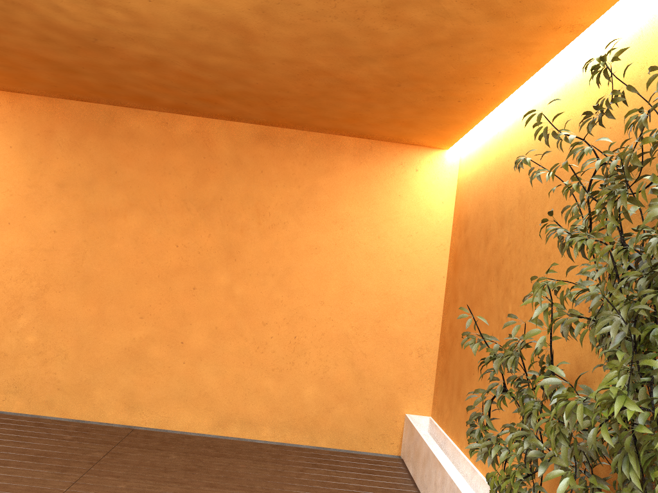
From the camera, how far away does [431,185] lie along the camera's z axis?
559 cm

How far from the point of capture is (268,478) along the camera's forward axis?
4.40 metres

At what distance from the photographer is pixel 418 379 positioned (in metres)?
5.49

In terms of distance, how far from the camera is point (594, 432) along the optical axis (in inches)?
63.7

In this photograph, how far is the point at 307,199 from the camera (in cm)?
553

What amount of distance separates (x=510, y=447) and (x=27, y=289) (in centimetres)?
478

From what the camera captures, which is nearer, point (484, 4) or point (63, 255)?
point (484, 4)

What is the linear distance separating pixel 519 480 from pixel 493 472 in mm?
446

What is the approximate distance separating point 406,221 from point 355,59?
7.36 feet

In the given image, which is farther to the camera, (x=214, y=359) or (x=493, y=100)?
(x=214, y=359)

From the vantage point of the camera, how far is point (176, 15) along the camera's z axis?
10.8 ft

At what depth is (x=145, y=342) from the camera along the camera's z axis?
5.40 metres

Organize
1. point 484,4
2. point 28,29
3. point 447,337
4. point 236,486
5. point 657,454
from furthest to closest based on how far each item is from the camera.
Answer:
point 447,337, point 236,486, point 28,29, point 484,4, point 657,454

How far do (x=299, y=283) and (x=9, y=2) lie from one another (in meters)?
3.20

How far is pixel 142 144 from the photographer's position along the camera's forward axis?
5.49 m

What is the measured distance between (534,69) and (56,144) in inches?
171

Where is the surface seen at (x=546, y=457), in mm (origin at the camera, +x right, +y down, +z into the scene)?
(738, 716, 1933)

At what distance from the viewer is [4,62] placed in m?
4.56

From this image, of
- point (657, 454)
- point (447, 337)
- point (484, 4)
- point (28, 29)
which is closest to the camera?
point (657, 454)

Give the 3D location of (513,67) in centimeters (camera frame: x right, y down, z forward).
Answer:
(111, -108, 343)

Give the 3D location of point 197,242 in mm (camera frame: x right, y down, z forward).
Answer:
(-1260, -40, 5465)

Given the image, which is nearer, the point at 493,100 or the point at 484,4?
the point at 484,4

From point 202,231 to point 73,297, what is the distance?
136 cm
